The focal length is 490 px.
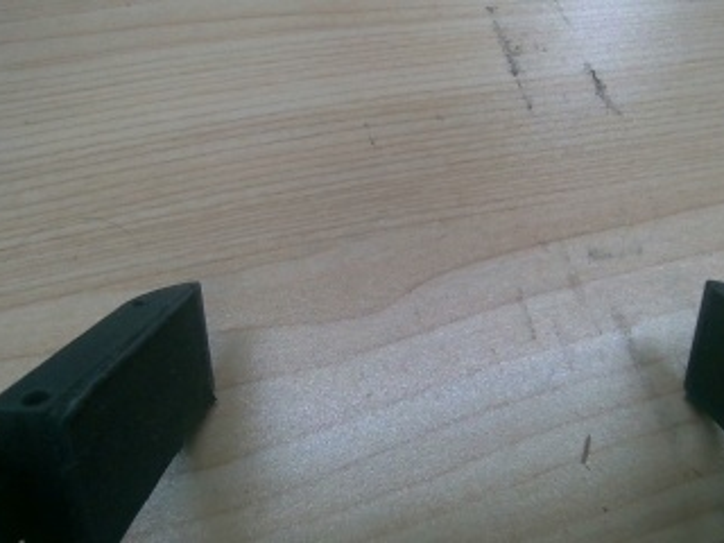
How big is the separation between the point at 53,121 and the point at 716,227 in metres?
0.170

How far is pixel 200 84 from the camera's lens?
0.454ft

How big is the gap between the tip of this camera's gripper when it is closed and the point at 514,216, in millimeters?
27

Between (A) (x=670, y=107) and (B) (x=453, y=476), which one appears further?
(A) (x=670, y=107)

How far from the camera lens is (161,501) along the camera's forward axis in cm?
9.2

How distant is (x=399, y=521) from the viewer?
87 mm

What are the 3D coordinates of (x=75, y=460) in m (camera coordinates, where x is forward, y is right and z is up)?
(0.057, -0.032, -0.021)

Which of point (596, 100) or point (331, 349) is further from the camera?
point (596, 100)

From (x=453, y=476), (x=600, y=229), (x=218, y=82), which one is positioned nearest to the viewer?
(x=453, y=476)

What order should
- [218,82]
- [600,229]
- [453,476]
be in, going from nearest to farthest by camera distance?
[453,476] < [600,229] < [218,82]

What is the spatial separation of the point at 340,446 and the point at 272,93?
0.308 feet

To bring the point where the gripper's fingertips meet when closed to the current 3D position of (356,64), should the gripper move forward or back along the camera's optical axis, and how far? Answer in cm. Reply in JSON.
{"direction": "forward", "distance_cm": 2.6}

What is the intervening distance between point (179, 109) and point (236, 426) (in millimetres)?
86

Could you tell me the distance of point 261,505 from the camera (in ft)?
0.296

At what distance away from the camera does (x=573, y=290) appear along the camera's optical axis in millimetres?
104

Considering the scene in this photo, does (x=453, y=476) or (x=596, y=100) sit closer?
(x=453, y=476)

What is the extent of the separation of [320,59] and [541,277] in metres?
0.087

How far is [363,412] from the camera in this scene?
96 mm

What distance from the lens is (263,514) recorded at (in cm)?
9.0

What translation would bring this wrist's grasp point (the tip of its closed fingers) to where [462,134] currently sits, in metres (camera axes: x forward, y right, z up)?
(0.012, 0.008, 0.043)

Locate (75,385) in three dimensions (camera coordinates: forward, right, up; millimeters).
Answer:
(58, -33, -13)

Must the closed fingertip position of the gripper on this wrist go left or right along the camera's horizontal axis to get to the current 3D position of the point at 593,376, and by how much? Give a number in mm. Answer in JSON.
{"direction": "right", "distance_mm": 29}

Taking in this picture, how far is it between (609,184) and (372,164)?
2.30 inches

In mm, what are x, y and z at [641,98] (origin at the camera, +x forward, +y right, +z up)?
(126, 75, 47)

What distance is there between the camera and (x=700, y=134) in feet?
0.394

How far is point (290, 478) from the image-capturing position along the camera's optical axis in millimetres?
92

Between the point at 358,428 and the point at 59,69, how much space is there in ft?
0.433
